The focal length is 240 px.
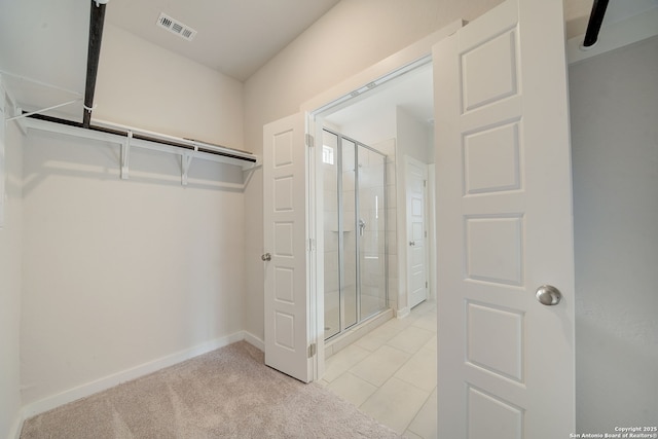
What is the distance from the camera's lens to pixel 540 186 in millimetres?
891

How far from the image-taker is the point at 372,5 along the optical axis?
1.55m

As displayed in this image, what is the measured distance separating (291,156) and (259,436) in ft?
6.16

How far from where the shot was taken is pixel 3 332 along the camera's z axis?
1234 millimetres

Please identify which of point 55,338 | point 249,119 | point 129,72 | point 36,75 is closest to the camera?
point 36,75

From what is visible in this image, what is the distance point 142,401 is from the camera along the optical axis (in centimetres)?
168

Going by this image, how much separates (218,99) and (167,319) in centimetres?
221

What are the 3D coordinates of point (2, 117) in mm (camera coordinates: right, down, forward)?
(-1545, -482, 1133)

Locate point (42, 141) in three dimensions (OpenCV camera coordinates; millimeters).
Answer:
(-1943, -530, 1624)

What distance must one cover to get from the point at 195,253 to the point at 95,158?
1.05 m

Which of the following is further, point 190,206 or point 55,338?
point 190,206

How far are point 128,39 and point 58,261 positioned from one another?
6.02 ft

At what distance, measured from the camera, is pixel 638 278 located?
2.76 feet

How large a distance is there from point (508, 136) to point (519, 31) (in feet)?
1.32

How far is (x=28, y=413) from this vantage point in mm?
1521

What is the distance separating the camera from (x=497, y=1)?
111cm

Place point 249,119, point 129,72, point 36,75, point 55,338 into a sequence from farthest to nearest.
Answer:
point 249,119 > point 129,72 > point 55,338 > point 36,75

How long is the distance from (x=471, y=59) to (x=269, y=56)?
6.41 feet

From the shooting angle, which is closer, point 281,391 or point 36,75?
point 36,75

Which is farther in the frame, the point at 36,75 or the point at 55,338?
the point at 55,338

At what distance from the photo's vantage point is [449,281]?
3.68ft

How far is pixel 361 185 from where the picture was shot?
3.23m

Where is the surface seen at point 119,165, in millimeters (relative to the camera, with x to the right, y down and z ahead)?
(-1678, -437, 1920)
